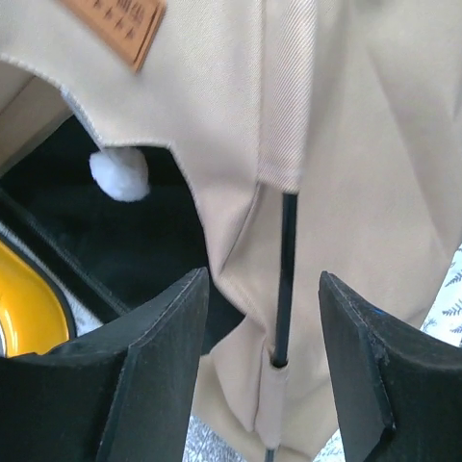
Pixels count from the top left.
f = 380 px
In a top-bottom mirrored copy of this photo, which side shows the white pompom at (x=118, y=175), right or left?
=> left
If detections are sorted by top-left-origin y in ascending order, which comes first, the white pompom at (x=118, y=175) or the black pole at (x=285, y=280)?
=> the white pompom
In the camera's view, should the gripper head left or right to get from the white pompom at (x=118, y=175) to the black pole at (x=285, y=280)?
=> right
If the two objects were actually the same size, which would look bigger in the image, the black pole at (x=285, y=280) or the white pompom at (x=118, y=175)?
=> the black pole
